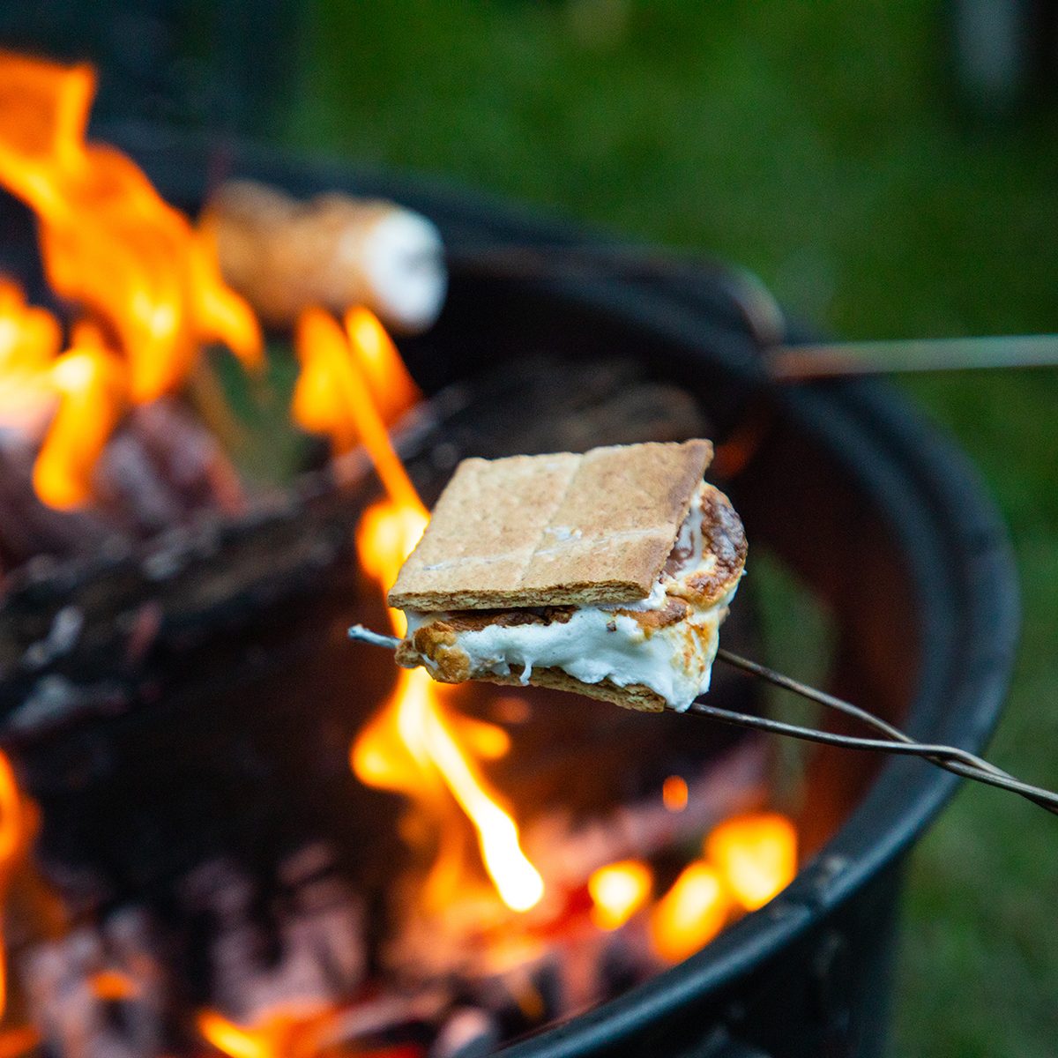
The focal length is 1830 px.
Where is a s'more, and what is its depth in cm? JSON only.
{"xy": [576, 573], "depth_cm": 32.2}
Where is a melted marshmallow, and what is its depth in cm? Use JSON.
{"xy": [610, 636], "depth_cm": 32.9}
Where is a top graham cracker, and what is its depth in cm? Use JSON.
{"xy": [551, 529], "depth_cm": 33.7}
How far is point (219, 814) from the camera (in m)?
0.488
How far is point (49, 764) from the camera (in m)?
0.454
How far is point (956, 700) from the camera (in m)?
0.445
